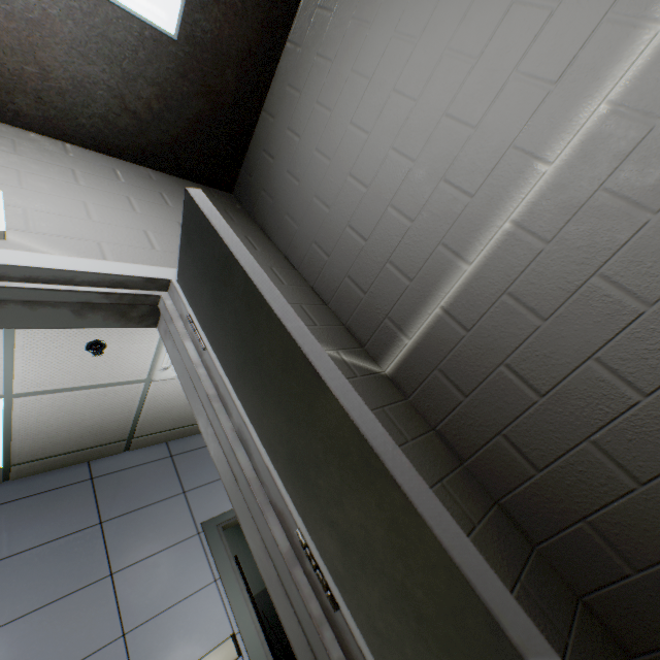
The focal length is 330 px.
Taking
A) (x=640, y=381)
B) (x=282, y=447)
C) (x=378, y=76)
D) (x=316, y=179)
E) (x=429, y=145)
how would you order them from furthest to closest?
(x=316, y=179) > (x=378, y=76) > (x=429, y=145) > (x=640, y=381) > (x=282, y=447)

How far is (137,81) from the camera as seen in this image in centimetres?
179

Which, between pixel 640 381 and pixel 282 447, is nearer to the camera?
pixel 282 447

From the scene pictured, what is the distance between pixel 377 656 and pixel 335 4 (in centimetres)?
261

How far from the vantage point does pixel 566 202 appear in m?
1.08

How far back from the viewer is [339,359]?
1.47 metres

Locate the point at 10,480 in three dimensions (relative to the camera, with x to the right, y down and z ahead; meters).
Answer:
(-3.06, 1.44, 3.16)

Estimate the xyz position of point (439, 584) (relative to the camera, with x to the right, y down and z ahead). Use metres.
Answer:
(0.16, 0.38, 0.49)

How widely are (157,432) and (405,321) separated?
3.69 m

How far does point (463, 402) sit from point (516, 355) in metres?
0.28

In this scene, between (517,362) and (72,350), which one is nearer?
(517,362)

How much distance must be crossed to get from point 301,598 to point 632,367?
3.60 feet

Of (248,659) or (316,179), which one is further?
(248,659)

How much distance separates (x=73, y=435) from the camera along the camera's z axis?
322 cm

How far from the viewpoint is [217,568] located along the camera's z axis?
3420mm

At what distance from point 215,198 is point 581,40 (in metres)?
1.99

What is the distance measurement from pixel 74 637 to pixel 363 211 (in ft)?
12.7

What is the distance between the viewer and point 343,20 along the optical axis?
1.72 m

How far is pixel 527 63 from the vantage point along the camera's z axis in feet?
3.76

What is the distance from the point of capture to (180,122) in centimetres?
202

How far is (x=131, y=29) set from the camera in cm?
164

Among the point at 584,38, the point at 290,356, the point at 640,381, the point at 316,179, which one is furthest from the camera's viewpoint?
the point at 316,179

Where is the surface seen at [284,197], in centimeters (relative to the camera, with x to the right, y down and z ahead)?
(-29, -84, 208)
